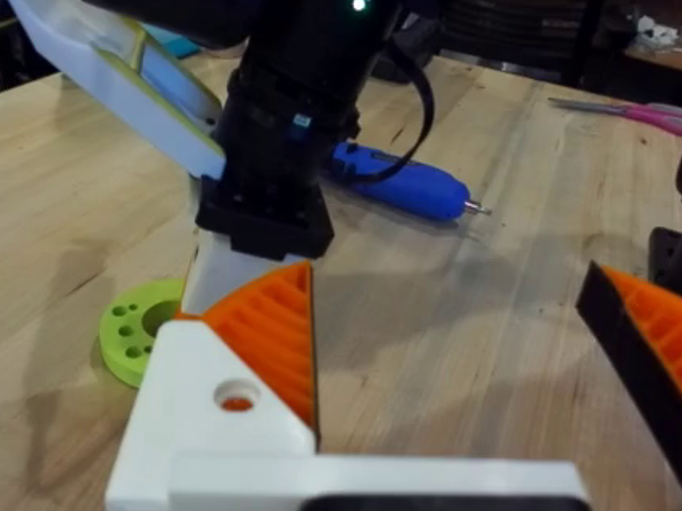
The camera sees the point at (587, 77) at a depth of 74.2 inches.
The estimated distance from the point at (306, 404) to the point at (497, 277) is 15.6 inches.
The vector from the point at (587, 77) to the point at (460, 278) has a length of 65.7 inches.
The camera sees the point at (266, 437) at a depth of 4.0 inches.
The point at (497, 277) has a depth from the camera of 19.1 inches.
The estimated distance from the point at (328, 392) to the point at (266, 437) is 10.5 inches.
